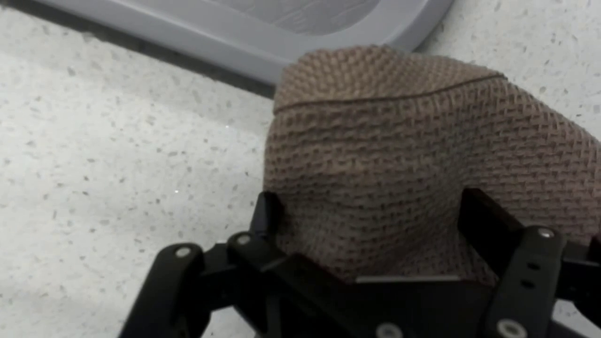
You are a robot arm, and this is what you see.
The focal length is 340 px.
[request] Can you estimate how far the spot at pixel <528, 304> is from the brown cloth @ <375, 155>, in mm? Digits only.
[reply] 63
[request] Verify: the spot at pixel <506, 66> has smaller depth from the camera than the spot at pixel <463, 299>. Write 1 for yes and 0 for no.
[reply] 0
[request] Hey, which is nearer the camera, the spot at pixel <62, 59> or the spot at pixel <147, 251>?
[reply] spot at pixel <62, 59>
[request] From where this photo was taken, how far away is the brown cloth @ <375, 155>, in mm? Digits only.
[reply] 123
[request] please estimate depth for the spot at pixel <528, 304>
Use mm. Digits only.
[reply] 76
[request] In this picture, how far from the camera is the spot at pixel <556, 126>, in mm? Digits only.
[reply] 136
